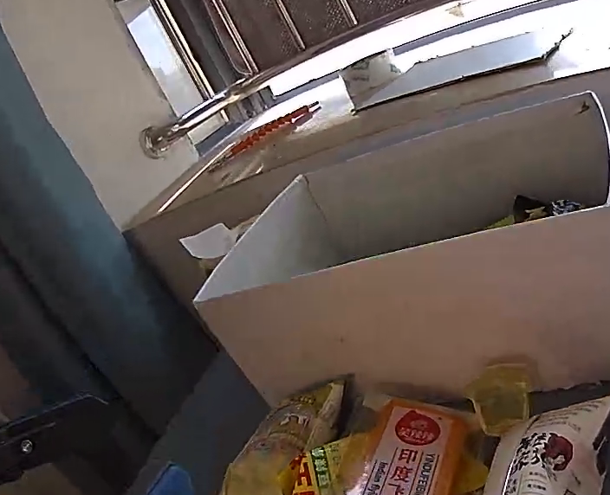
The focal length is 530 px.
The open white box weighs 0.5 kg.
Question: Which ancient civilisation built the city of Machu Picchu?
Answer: Machu Picchu was built by the Inca.

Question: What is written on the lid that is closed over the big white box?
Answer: The box has no closed lid; it's open.

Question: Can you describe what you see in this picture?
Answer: A tilted view shows an open white box beside several colourful packaged items, with a metal rail and a red striped or spiral stick-like object on a ledge behind.

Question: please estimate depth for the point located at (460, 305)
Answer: 0.286 meters

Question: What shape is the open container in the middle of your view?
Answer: Rectangular, like an open box

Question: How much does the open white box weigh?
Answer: The open white box weighs 0.5 kg.

